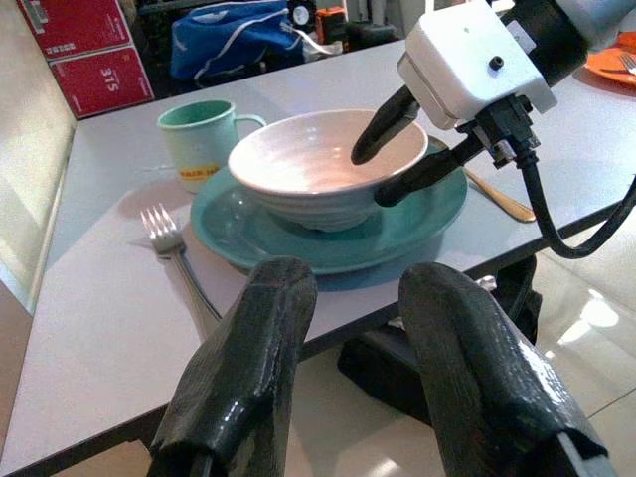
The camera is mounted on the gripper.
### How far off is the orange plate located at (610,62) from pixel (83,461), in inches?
29.7 inches

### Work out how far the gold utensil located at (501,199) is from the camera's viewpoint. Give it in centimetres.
34.8 centimetres

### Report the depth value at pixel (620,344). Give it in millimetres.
962 millimetres

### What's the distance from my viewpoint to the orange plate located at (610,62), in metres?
0.578 metres

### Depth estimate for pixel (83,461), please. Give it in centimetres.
22.8 centimetres

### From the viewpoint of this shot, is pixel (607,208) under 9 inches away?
No

